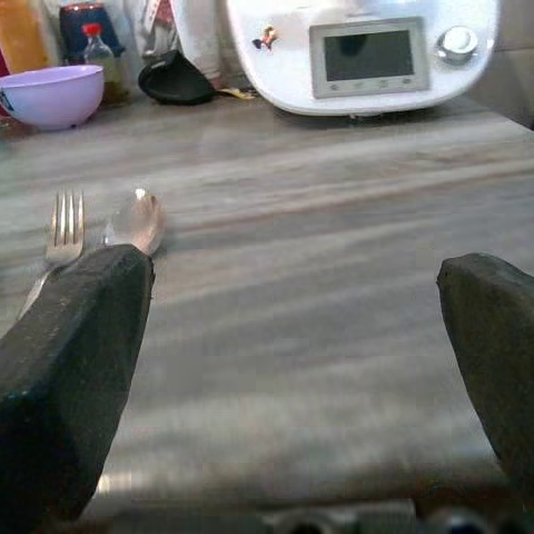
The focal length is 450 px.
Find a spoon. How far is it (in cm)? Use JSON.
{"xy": [136, 225], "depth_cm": 28.8}
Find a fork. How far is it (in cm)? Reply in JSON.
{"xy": [65, 239], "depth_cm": 30.1}
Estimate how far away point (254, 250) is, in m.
0.278
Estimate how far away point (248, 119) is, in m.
0.544
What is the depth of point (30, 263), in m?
0.289
